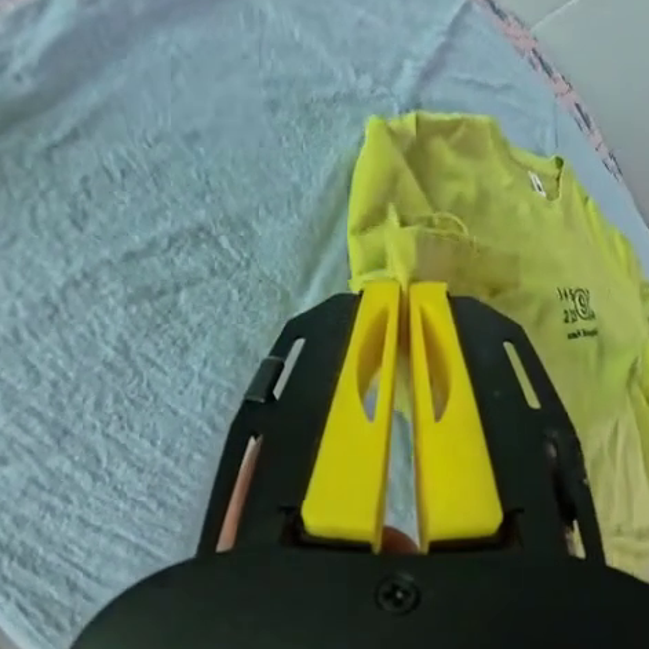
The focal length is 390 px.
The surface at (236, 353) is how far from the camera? About 8.7in
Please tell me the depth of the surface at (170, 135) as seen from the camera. About 8.8in
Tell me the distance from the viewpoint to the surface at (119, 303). About 7.6in
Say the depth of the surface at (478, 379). About 3.3in
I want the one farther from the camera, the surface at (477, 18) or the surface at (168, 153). The surface at (477, 18)
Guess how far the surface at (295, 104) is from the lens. About 11.1in
